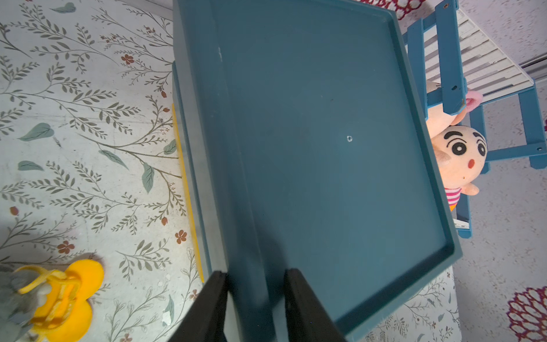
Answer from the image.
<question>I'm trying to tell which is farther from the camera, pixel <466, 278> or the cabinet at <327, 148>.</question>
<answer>pixel <466, 278></answer>
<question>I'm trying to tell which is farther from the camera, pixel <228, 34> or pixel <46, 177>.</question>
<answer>pixel <46, 177></answer>
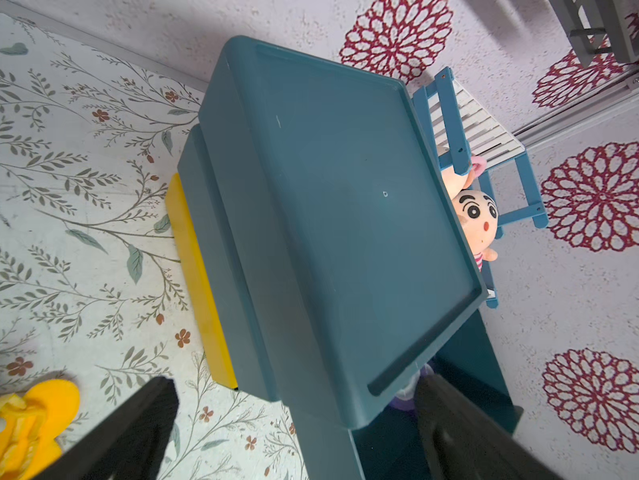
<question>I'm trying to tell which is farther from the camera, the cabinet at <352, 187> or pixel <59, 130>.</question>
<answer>pixel <59, 130></answer>
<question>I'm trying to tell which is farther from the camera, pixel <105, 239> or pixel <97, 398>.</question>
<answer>pixel <105, 239></answer>
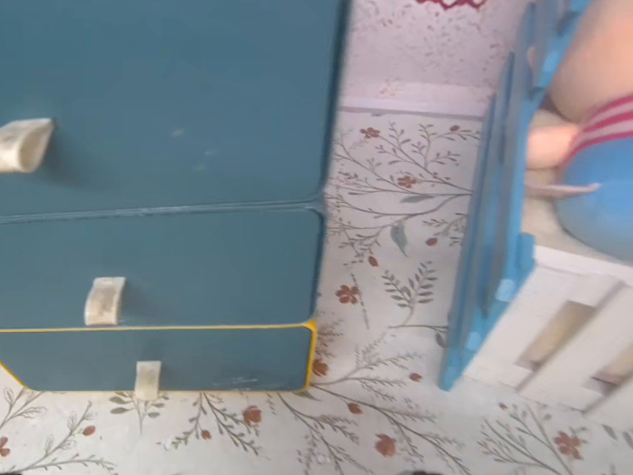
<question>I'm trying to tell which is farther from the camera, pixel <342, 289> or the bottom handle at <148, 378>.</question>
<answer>pixel <342, 289></answer>
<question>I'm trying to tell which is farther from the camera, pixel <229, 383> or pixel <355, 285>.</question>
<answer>pixel <355, 285></answer>
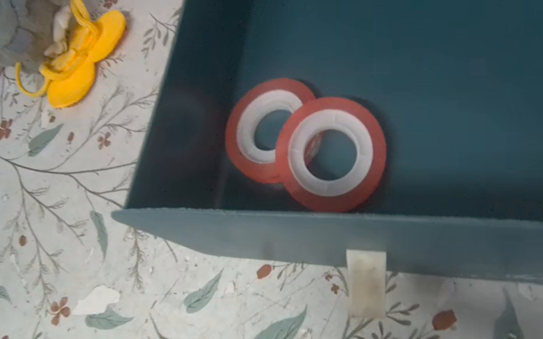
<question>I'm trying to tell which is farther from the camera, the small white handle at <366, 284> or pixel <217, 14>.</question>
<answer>pixel <217, 14></answer>
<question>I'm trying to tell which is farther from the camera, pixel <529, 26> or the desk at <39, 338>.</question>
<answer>desk at <39, 338></answer>
